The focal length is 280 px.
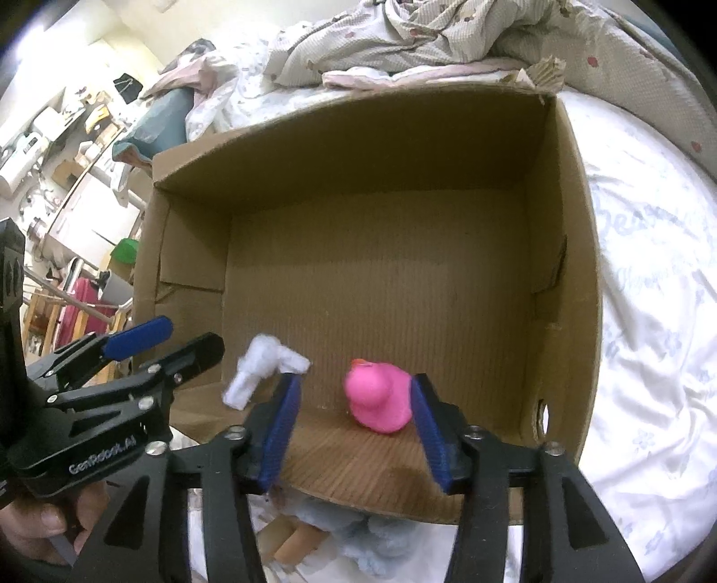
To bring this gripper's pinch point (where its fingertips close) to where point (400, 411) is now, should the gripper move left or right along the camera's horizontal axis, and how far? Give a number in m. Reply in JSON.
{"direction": "right", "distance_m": 0.027}

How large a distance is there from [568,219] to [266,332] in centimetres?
23.3

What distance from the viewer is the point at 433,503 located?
0.310 ft

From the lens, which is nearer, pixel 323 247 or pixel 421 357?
pixel 421 357

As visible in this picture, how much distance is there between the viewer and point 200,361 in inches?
5.10

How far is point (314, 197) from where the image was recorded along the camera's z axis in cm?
21.7

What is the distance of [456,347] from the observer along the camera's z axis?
0.18 metres

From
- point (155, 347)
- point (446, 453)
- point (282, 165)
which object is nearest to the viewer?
point (446, 453)

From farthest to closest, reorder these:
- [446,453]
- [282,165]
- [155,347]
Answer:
[155,347] > [282,165] > [446,453]

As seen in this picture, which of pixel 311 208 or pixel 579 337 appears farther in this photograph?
pixel 311 208

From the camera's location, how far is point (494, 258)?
0.17m

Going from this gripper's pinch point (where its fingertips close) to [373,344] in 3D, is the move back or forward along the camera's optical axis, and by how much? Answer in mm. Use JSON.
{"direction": "forward", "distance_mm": 69}

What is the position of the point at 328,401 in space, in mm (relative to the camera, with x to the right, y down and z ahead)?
(-22, 70, 207)

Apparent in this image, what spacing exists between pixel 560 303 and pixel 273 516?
0.25 m

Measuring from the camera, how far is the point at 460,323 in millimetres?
178

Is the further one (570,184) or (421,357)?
(421,357)

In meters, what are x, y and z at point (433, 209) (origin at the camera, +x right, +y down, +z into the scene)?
(0.056, -0.075, 0.187)

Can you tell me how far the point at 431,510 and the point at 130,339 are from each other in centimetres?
20.3

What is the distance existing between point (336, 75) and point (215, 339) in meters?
0.59

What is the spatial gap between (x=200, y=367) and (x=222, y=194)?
0.15m

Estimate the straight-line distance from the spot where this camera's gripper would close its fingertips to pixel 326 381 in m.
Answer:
0.09

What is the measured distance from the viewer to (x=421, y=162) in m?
0.15

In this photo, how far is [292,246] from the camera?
23.1 centimetres

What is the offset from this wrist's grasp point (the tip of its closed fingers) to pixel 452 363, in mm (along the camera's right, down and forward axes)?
(64, -1, 48)

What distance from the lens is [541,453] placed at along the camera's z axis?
6.0 centimetres

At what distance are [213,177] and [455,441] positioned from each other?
219mm

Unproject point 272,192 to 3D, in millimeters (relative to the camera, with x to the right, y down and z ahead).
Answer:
(-69, -98, 205)
